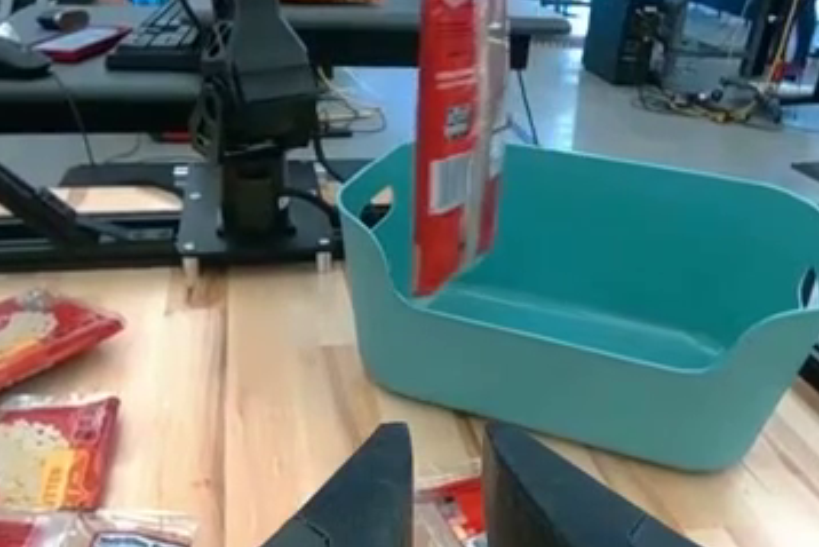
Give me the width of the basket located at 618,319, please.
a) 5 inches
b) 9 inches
b

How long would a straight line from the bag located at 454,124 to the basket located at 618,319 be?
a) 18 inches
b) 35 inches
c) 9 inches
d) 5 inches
c

